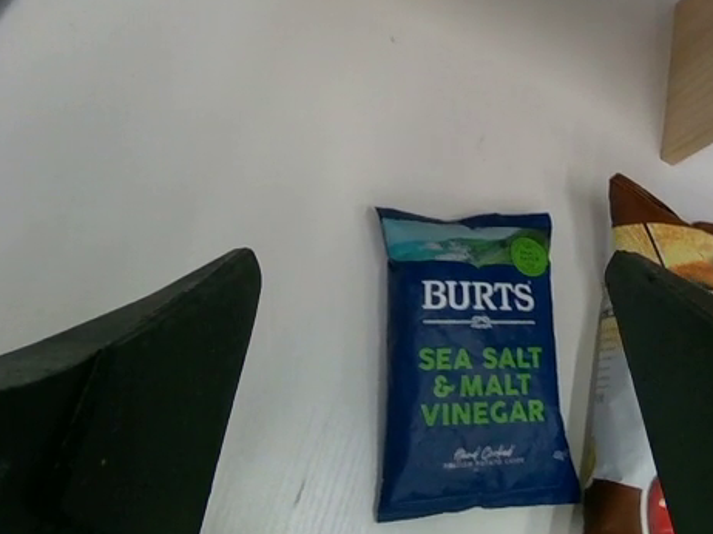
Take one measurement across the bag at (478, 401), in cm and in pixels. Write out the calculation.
True span ≈ 18.7 cm
Edges: (478, 505), (479, 217)
Span in pixels = √((479 − 478)² + (505 − 217)²) = 288 px
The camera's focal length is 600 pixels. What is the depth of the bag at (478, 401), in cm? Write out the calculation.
Distance = focal length × true span ÷ span in pixels = 600 × 18.7 ÷ 288 = 39.0 cm
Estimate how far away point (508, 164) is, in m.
0.484
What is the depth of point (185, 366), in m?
0.107
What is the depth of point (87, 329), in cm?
9.4
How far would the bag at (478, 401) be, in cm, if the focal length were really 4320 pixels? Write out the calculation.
Distance = focal length × true span ÷ span in pixels = 4320 × 18.7 ÷ 288 = 280.5 cm
